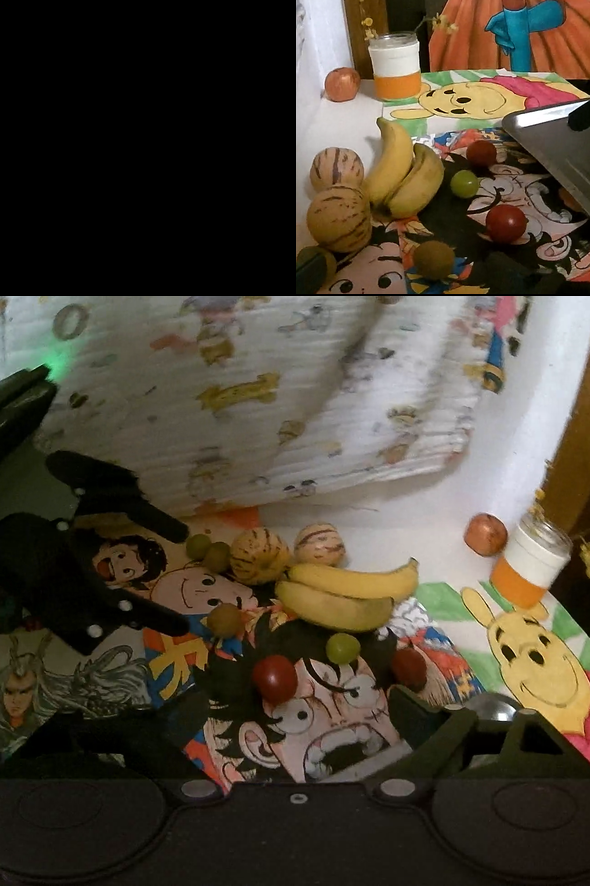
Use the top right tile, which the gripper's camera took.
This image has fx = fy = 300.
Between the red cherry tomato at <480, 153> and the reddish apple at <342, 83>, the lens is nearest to the red cherry tomato.
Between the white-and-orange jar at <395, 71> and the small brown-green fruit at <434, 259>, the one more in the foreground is the small brown-green fruit.
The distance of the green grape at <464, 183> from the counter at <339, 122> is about 25.0 cm.
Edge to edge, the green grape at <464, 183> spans 2.6 cm.
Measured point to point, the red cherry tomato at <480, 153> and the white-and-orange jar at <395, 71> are 23.3 cm apart.
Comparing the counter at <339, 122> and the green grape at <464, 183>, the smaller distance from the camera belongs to the green grape.
